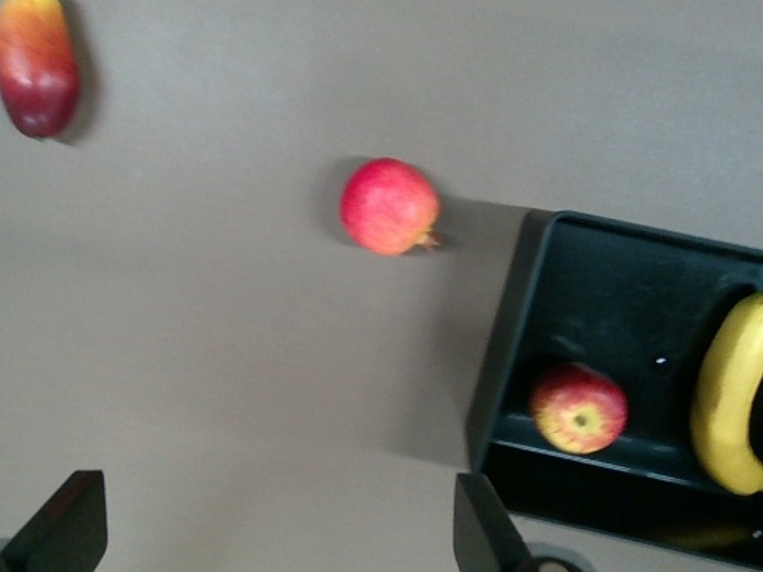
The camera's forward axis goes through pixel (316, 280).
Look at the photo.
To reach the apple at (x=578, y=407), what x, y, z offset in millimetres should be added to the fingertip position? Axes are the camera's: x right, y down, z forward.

(222, 41, 313)

